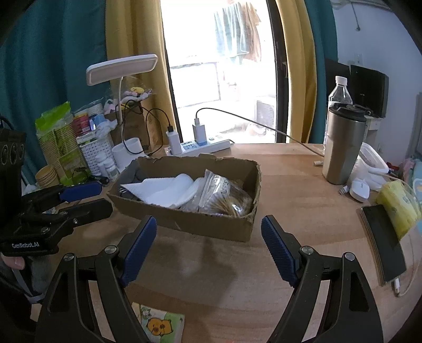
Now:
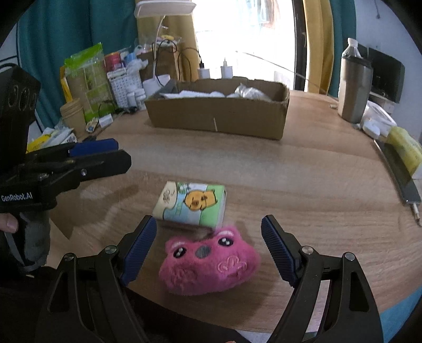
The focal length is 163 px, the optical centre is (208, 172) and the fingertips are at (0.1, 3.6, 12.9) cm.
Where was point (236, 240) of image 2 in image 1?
out of view
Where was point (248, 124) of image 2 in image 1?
[211, 231]
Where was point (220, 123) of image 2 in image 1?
[183, 226]
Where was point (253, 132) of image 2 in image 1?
[219, 236]
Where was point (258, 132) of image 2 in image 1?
[224, 236]
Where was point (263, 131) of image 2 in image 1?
[228, 237]
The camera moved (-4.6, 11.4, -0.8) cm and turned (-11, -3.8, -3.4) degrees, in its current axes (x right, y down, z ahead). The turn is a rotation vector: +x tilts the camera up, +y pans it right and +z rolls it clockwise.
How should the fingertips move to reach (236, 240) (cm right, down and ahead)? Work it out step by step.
Same point in image 1: out of view, so can't triangulate
Depth ≈ 11.7 cm
Right of the camera ≈ 2.2 cm
Down from the camera ≈ 5.3 cm
From the fingertips = (right, down, depth) - fingertips = (2.2, 5.3, 11.7) - (0.1, 3.6, 12.9) = (2.1, 1.7, -1.2) cm
Would the fingertips close on that exact spot? maybe
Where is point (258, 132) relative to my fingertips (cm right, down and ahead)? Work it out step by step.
Same point in image 1: (224, 236)
Lens distortion: too large to triangulate
Depth ≈ 24.5 cm
Right of the camera ≈ 8.0 cm
Down from the camera ≈ -6.4 cm
From the fingertips = (right, down, depth) - fingertips = (8.0, -6.4, 24.5) - (0.1, 3.6, 12.9) = (7.9, -10.0, 11.6) cm
Would the fingertips close on that exact spot? no
